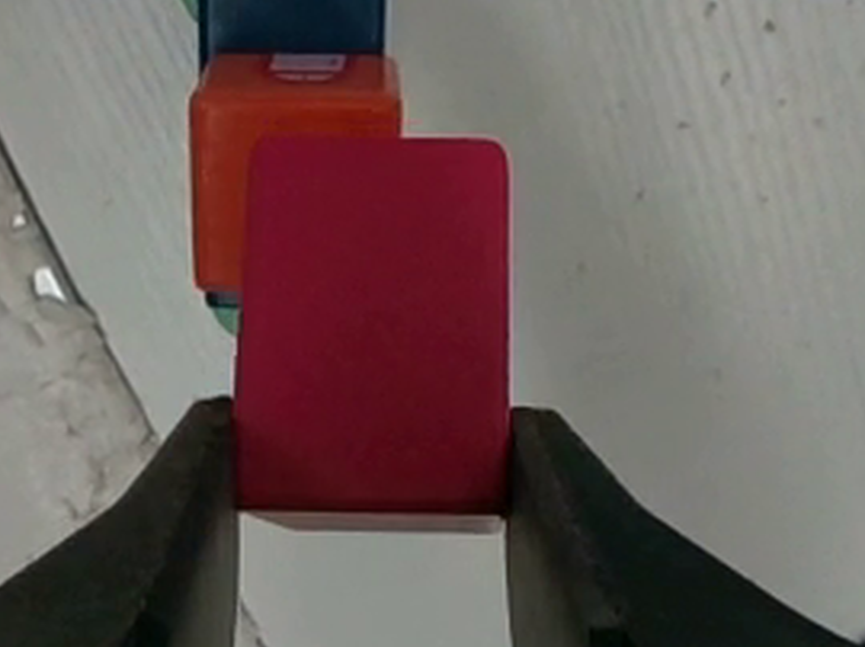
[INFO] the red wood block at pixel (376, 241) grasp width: 2.9 centimeters
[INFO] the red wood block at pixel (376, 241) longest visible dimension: 4.2 centimeters
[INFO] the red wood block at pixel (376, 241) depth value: 13.9 centimeters
